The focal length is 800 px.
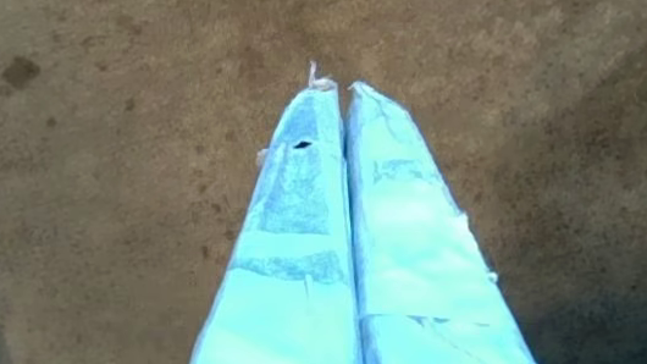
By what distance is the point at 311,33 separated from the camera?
1.680ft

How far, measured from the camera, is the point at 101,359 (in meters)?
0.552

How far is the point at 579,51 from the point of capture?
0.526 m

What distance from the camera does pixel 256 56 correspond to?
0.513 meters

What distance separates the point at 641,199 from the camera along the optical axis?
21.67 inches

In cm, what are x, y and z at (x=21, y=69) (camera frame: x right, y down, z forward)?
(-20.1, -7.5, 50.6)

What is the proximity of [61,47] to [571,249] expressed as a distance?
37.0 cm

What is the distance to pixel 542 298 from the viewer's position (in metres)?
0.562

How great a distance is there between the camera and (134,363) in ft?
1.818

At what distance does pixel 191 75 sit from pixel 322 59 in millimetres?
87

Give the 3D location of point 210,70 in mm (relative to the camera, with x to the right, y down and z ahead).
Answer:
(-75, -74, 513)

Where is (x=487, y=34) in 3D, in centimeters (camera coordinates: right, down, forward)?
(10.5, -9.6, 51.9)

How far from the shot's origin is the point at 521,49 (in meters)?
0.523

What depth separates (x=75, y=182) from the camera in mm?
524
